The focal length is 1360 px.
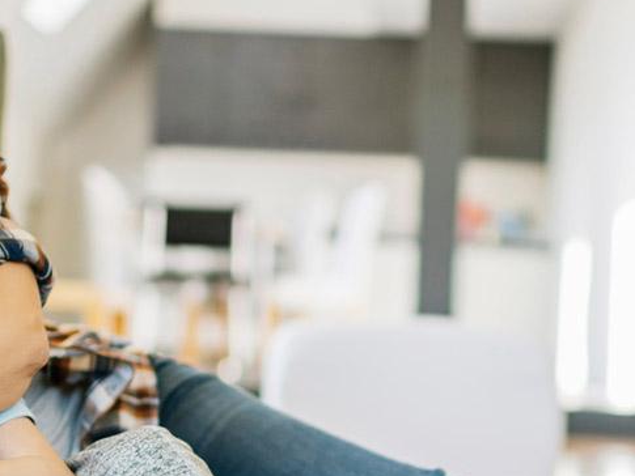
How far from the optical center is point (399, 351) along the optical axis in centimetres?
244

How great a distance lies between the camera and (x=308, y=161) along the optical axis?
926 cm

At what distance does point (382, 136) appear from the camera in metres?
9.08

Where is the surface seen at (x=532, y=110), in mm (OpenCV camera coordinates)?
(1467, -870, 9236)

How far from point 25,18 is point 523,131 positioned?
346 centimetres

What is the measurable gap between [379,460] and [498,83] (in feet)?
26.8

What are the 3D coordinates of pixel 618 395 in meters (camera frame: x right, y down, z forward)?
(1.34, 0.70, 5.97)

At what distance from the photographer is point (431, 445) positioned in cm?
245

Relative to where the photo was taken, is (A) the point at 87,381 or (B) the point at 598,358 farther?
(B) the point at 598,358

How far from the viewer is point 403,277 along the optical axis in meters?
8.42

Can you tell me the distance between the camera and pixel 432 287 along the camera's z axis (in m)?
4.20

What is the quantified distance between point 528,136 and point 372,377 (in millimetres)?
6960

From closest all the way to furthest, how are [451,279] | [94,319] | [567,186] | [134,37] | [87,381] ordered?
[87,381]
[451,279]
[94,319]
[567,186]
[134,37]

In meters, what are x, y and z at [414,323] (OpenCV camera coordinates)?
(0.18, 0.16, 2.54)

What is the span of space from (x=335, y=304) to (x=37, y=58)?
7.97 feet

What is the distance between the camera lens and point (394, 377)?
8.00 feet

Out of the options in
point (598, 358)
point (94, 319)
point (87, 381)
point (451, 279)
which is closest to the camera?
point (87, 381)

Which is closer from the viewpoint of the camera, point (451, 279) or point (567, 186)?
point (451, 279)

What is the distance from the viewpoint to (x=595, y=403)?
625cm

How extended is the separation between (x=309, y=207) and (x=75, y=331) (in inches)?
271

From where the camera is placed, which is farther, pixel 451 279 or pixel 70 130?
pixel 70 130

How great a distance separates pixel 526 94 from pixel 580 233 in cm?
199

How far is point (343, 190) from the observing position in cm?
920
